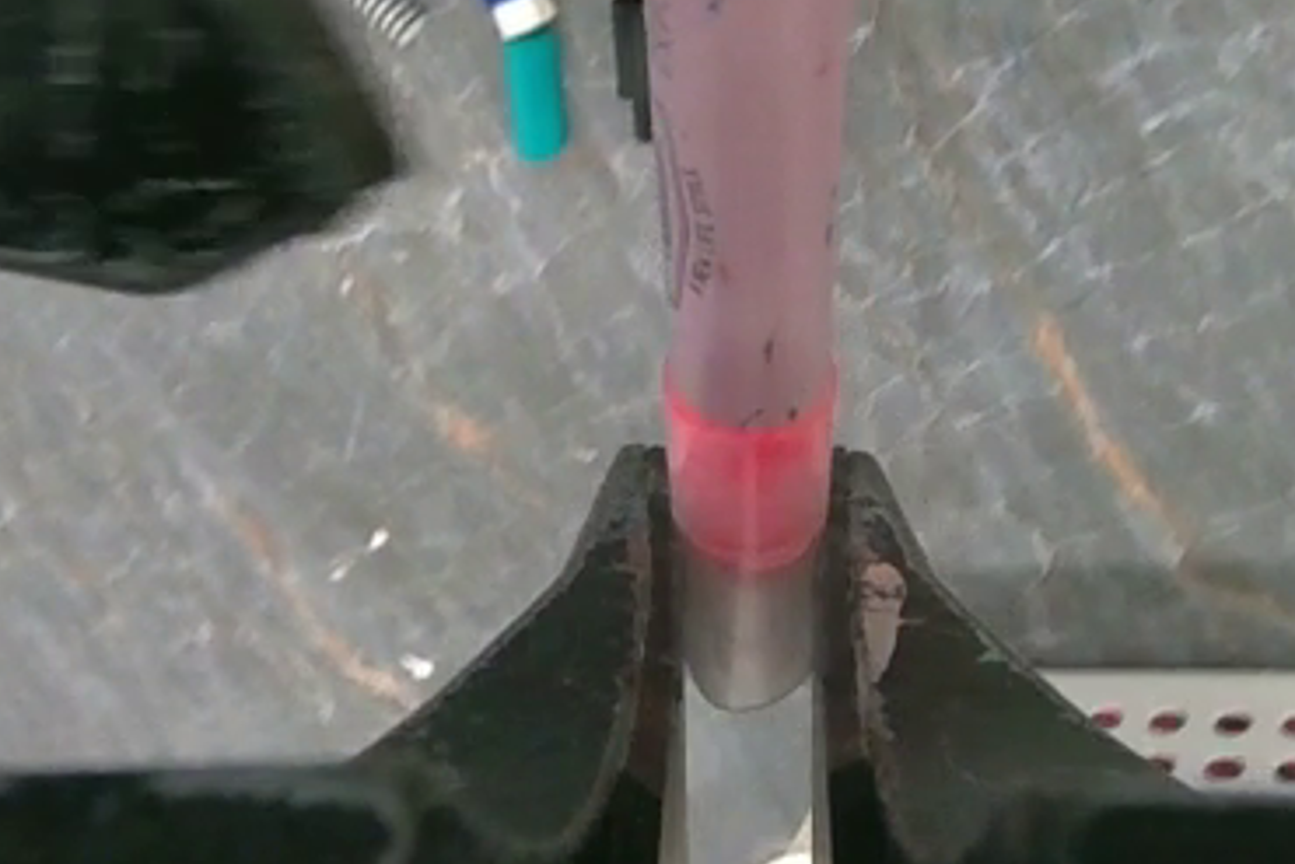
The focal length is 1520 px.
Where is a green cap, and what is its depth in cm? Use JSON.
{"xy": [533, 50], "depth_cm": 34.6}
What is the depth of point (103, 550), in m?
0.500
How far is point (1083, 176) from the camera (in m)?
0.321
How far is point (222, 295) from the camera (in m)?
0.427
